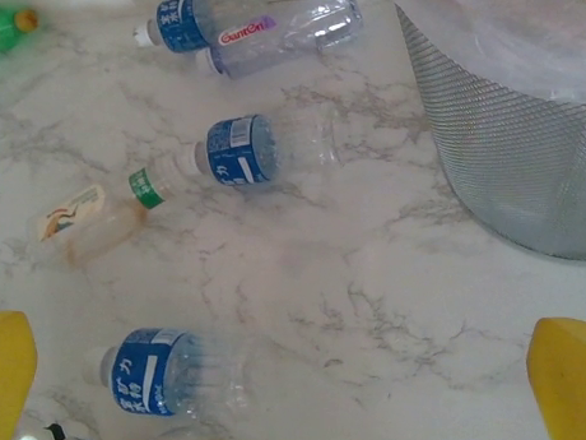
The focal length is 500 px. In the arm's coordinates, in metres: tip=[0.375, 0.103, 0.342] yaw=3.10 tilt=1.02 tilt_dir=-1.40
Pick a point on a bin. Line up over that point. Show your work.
Bin: pixel (535, 154)
Going straight down, the gripper lands at: (425, 428)
Offset right in the picture ≈ 0.083 m
Offset up in the picture ≈ 0.112 m
Picture right, in the arm's axes = (cos(yaw), sin(yaw)) = (cos(3.10), sin(3.10)) = (-0.999, 0.042)
Picture up, in the arm's axes = (-sin(yaw), cos(yaw)) = (-0.042, -0.999)
Move = offset right · picture right + offset up · picture up = 0.083 · (-0.999, 0.042) + 0.112 · (-0.042, -0.999) = (-0.088, -0.108) m
Goal = tip + move = (0.375, 0.103) + (-0.088, -0.108) = (0.287, -0.005) m
Length of the move = √((-0.088)² + (-0.108)²) = 0.139 m
Lined up to begin with (within 0.02 m)? 0.139 ≥ 0.02, so no
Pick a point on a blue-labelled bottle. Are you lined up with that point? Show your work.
Blue-labelled bottle: pixel (158, 374)
Going straight down, the gripper lands at: (425, 428)
Offset right in the picture ≈ -0.187 m
Offset up in the picture ≈ 0.034 m
Picture right, in the arm's axes = (cos(yaw), sin(yaw)) = (cos(3.10), sin(3.10)) = (-0.999, 0.042)
Picture up, in the arm's axes = (-sin(yaw), cos(yaw)) = (-0.042, -0.999)
Move = offset right · picture right + offset up · picture up = -0.187 · (-0.999, 0.042) + 0.034 · (-0.042, -0.999) = (0.185, -0.042) m
Goal = tip + move = (0.375, 0.103) + (0.185, -0.042) = (0.560, 0.061) m
Length of the move = √(0.185² + (-0.042)²) = 0.190 m
Lined up (within 0.02 m)? 0.190 ≥ 0.02, so no
